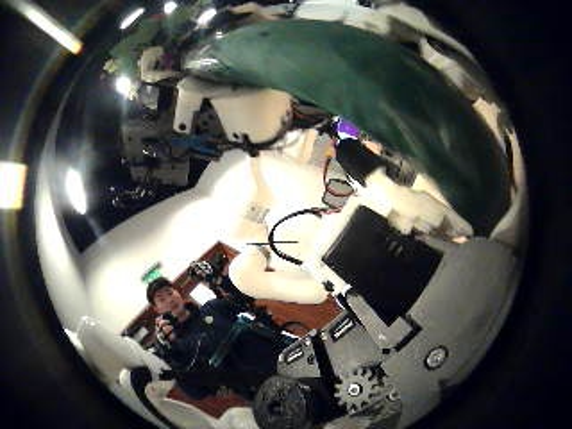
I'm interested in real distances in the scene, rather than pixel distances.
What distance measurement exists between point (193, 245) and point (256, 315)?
5.058 ft

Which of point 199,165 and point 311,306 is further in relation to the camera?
point 199,165

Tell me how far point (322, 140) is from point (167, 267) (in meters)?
3.030

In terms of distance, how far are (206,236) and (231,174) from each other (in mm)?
1356

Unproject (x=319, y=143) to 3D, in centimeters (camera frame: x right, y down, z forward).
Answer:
(65.6, -119.3, 221.8)

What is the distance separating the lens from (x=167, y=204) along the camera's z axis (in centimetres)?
210.7

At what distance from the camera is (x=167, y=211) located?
1981 mm

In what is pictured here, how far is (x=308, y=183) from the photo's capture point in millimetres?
2340

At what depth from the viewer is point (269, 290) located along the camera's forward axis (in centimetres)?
33.7

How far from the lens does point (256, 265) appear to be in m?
0.376

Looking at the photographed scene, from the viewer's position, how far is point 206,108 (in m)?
0.089

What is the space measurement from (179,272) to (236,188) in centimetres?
169.9

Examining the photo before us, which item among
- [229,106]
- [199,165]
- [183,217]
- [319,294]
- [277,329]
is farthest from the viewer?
[199,165]

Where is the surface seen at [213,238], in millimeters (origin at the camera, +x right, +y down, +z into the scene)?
(-1032, 417, 1894)

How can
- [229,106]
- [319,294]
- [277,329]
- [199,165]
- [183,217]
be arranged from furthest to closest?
[199,165]
[183,217]
[277,329]
[319,294]
[229,106]

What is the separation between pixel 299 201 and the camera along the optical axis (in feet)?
7.483

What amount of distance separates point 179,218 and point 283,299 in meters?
2.383

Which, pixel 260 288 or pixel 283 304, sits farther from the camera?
pixel 283 304

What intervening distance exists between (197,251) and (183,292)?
59.1cm

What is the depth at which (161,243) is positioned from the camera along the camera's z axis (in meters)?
1.477

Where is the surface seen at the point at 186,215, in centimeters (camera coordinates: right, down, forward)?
(-167.1, 7.7, 207.9)

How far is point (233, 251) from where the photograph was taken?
1.882 metres
